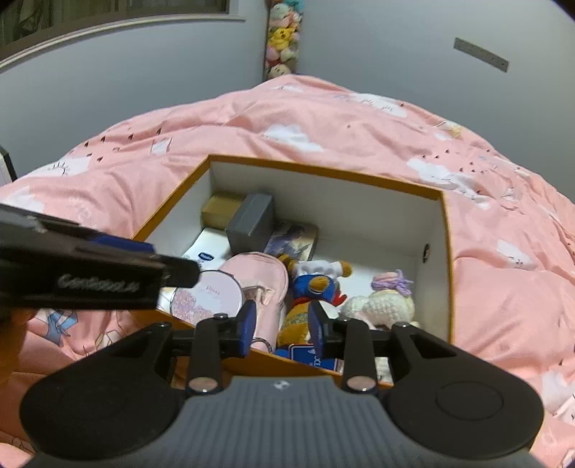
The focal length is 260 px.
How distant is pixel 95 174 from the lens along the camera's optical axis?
286 millimetres

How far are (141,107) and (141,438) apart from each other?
1639mm

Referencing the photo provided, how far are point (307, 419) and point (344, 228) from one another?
1.034 ft

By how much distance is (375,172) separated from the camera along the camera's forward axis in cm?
47.0

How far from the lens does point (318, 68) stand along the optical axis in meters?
1.83

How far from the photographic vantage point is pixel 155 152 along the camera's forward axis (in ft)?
1.54

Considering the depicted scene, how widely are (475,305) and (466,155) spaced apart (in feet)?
1.84

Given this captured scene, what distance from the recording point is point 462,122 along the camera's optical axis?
4.877 feet

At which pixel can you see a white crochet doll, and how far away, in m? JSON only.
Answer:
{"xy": [381, 305], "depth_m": 0.211}

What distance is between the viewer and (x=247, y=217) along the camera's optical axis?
305 mm

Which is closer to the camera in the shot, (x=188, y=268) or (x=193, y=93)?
(x=188, y=268)

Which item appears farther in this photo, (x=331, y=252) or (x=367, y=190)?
(x=331, y=252)

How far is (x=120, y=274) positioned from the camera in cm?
8.6

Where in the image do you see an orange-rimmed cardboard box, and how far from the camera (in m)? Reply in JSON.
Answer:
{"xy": [323, 171], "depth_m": 0.294}

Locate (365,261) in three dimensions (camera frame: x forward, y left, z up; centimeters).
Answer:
(33.8, -10.8, -2.4)

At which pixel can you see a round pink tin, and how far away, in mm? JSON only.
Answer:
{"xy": [207, 296], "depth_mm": 236}

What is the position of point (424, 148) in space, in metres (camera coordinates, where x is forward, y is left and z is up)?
(0.577, -0.353, 0.234)

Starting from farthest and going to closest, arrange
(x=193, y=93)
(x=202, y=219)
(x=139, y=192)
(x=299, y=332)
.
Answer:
(x=193, y=93) > (x=202, y=219) > (x=139, y=192) > (x=299, y=332)

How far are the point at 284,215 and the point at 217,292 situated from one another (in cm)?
16.3

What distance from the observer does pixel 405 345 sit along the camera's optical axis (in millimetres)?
72

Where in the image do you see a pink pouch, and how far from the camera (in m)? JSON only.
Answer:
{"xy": [258, 274], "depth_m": 0.275}
